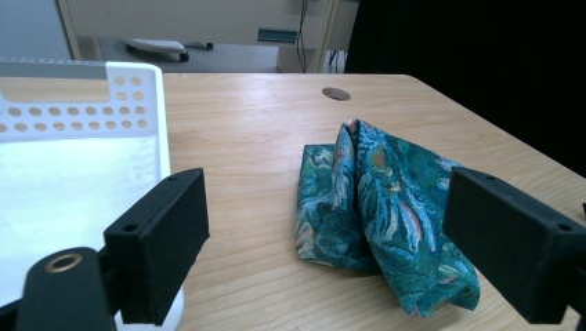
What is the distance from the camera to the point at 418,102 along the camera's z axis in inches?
21.20

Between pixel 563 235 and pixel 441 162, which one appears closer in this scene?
pixel 563 235

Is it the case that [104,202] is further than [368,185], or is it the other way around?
[104,202]

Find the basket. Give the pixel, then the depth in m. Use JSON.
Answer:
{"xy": [130, 104], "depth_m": 0.290}

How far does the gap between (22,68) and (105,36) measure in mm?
1260

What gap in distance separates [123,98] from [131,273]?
0.885 feet

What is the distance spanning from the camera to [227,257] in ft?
0.721

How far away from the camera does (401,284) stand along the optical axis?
0.175m

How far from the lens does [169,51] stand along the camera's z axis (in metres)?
1.878

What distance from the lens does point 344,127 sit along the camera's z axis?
0.641 ft

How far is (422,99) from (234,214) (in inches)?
17.48

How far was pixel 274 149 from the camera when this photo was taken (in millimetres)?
340

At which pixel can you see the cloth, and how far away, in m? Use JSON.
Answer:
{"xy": [386, 207], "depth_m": 0.182}

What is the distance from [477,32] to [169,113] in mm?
1201

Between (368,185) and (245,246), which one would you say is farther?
(245,246)

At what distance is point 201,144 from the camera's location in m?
0.324

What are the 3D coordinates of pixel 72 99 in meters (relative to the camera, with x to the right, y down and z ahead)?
(-0.258, -0.077, 0.348)

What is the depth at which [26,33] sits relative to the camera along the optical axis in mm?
1100

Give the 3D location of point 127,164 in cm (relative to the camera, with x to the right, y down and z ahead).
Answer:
(-15.2, -0.1, 27.4)
